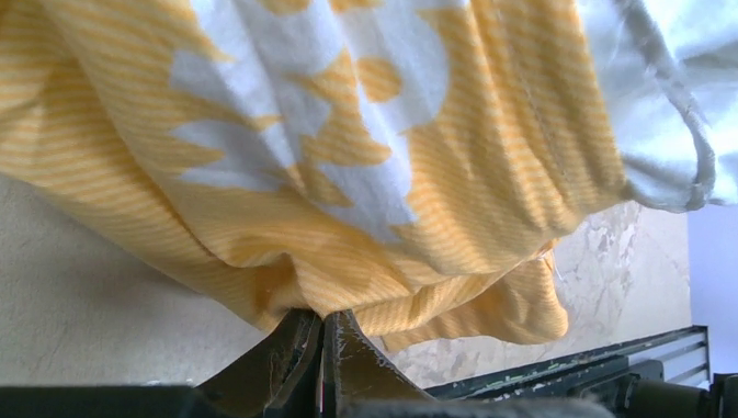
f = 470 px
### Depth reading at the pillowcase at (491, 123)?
Roughly 0.092 m from the viewpoint.

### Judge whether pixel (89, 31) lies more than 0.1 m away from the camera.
No.

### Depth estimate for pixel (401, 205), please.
Somewhere near 0.097 m.

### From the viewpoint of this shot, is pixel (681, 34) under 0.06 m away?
No.

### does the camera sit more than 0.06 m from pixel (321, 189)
Yes.

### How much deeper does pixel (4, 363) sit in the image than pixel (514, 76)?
Pixel (4, 363) is 0.048 m farther back.

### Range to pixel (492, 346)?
Estimated at 0.317 m.

